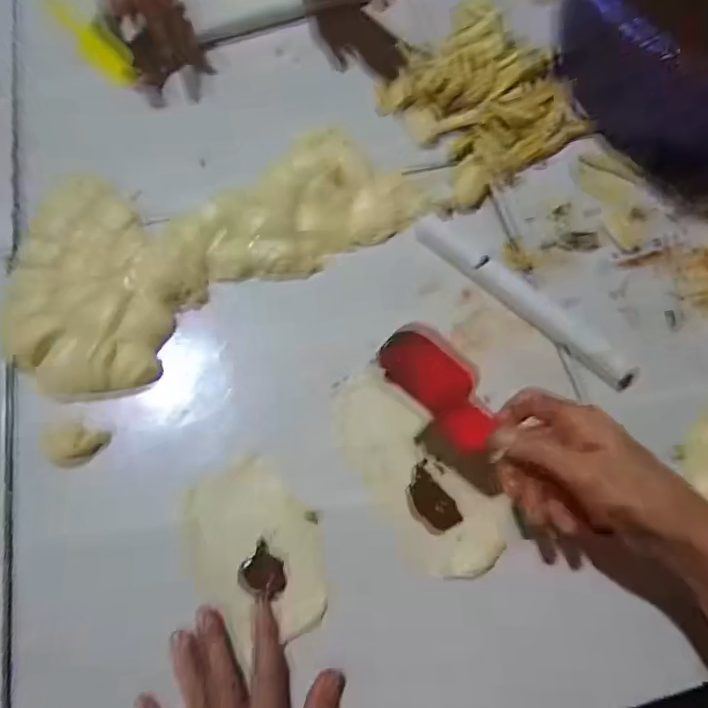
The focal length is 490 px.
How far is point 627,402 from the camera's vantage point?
464 millimetres

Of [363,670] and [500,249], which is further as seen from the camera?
[500,249]

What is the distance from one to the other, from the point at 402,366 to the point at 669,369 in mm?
283

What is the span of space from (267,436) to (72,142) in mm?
421

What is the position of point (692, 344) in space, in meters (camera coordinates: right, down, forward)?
(0.312, -0.010, 0.479)

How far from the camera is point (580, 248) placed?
0.513 m

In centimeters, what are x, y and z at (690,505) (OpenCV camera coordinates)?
(19.0, 8.5, 30.1)

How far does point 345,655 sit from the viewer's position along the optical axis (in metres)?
0.390

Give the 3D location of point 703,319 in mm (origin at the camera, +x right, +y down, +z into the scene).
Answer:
(325, -34, 484)

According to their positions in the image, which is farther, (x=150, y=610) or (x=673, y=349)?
(x=150, y=610)

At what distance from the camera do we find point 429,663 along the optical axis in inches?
15.88

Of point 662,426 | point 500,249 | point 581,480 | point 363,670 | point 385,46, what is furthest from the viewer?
point 385,46

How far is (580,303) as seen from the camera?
1.621ft

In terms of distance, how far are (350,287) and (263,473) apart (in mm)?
188

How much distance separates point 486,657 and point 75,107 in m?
0.690

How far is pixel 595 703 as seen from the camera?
0.385m

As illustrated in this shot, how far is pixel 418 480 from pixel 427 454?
2.6 centimetres

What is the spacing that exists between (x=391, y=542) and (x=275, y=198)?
344mm

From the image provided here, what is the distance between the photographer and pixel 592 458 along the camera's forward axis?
32.2 cm

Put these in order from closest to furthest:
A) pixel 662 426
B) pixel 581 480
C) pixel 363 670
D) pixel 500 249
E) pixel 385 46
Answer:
pixel 581 480, pixel 363 670, pixel 662 426, pixel 500 249, pixel 385 46

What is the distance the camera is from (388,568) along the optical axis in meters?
0.422

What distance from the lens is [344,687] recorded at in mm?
381

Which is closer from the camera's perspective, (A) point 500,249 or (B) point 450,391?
(B) point 450,391
